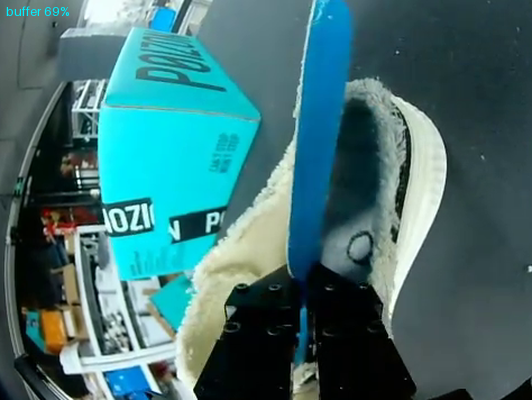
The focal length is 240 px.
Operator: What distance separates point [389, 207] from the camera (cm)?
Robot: 10.9 cm from the camera.
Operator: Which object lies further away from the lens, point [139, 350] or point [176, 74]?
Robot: Probably point [139, 350].
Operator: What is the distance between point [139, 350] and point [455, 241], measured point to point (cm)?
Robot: About 206.6 cm, straight-line.
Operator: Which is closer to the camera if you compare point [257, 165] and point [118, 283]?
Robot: Going with point [257, 165].
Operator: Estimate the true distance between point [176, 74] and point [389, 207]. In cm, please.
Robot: Looks like 24.3 cm.
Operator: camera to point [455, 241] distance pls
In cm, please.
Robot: The depth is 9.9 cm.
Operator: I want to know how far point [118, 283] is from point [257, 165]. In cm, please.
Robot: The distance is about 211.0 cm.
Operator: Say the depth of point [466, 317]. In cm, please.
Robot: 8.9 cm from the camera.
